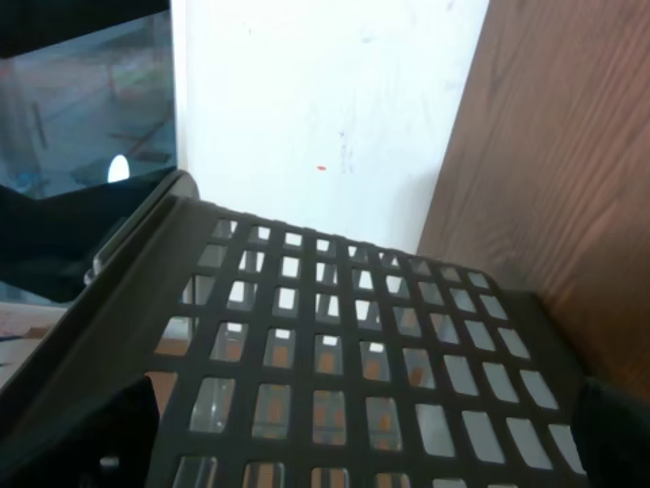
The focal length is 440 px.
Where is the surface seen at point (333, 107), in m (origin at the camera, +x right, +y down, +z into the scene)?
(0.013, -0.177, 0.574)

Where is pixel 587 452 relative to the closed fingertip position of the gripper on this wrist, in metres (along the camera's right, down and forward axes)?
(0.046, 0.009, -0.010)

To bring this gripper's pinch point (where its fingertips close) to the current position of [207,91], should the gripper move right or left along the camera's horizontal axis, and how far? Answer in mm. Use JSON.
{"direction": "left", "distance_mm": 157}

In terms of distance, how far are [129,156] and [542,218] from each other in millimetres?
695

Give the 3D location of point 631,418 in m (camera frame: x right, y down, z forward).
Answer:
(0.052, 0.030, 0.070)

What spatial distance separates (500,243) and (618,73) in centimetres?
18.1

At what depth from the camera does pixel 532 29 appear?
1.126 feet

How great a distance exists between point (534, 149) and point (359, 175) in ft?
1.003

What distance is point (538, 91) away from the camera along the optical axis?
0.326 metres

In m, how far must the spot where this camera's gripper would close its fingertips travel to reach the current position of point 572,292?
0.220

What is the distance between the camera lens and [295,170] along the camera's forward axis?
617 millimetres

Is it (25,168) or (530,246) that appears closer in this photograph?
(530,246)

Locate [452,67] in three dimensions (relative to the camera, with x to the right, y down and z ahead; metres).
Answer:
(0.160, -0.220, 0.535)

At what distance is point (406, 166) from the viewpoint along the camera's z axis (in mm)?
597

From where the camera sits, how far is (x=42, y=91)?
29.73 inches

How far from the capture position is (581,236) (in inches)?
9.96

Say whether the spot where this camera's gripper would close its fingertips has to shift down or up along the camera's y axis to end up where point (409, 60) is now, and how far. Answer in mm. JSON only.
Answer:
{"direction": "up", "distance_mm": 262}

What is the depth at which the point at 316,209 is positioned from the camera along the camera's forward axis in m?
0.639

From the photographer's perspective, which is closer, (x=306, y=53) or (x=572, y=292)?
(x=572, y=292)

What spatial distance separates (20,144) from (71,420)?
2.920 ft

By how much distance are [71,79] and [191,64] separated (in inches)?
11.82

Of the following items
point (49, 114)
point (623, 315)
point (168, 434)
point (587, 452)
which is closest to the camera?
point (587, 452)

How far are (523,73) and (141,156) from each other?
25.07 inches

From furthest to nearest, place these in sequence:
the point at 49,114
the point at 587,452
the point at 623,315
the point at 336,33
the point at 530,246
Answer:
the point at 49,114 > the point at 336,33 > the point at 530,246 > the point at 623,315 > the point at 587,452

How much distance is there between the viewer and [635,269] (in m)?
0.204

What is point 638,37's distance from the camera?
21.3 cm
